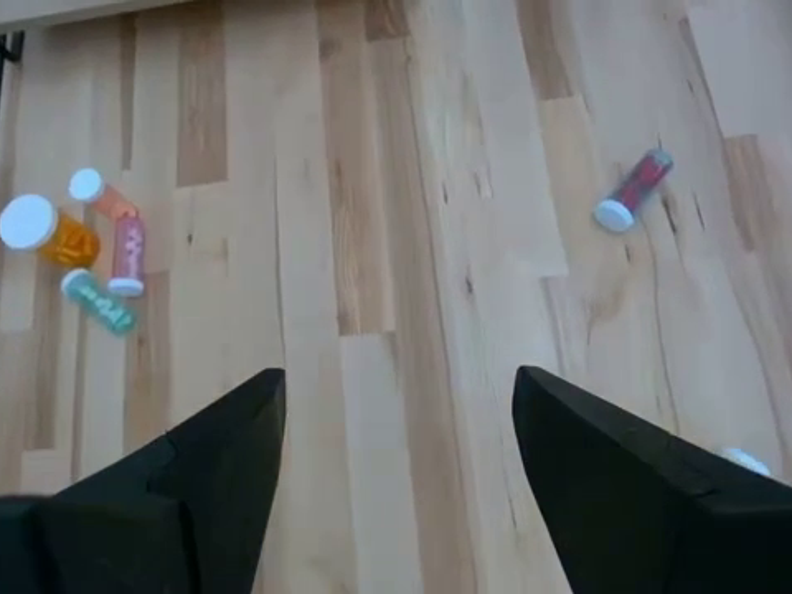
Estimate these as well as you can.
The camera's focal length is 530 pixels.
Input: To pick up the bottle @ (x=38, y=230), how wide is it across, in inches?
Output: About 1.5 inches across.
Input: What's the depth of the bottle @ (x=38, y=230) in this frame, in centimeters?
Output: 39.4 centimeters from the camera.
